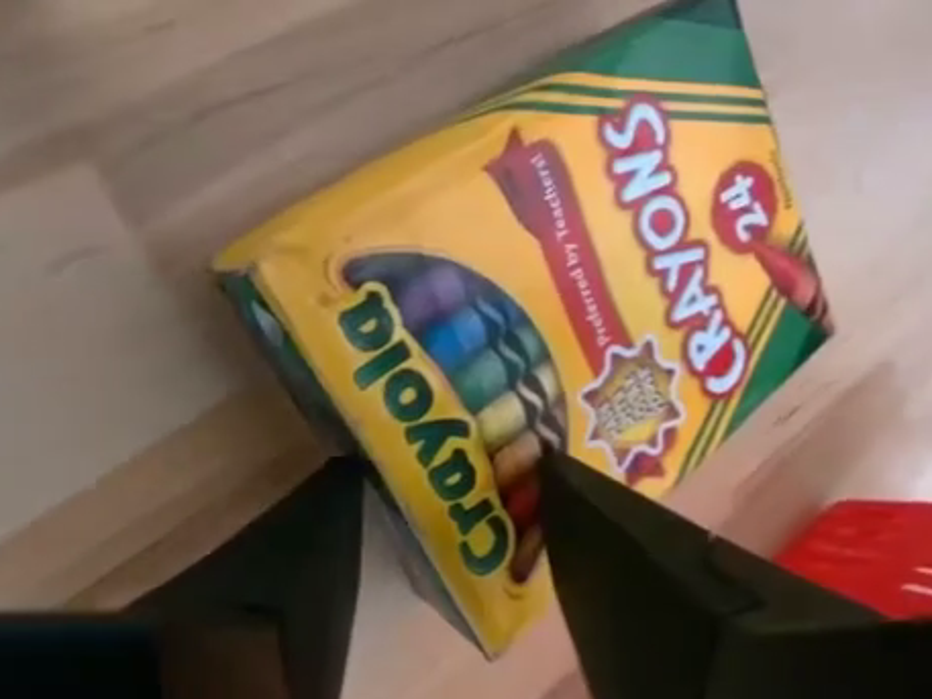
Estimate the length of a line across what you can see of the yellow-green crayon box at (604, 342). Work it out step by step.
Actual size: about 6.6 cm
Endpoints: (460, 118), (687, 472)
Apparent size = sqrt((687 - 460)^2 + (472 - 118)^2) = 421 px
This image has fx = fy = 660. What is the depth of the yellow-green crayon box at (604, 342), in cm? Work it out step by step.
Distance from the camera = focal length * actual size / apparent size = 660 * 6.6 / 421 = 10.3 cm
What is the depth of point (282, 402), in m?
0.099
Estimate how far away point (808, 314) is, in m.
0.114
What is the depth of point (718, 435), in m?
0.112
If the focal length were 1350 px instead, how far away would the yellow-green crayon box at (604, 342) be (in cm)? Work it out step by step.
Distance from the camera = focal length * actual size / apparent size = 1350 * 6.6 / 421 = 21.2 cm
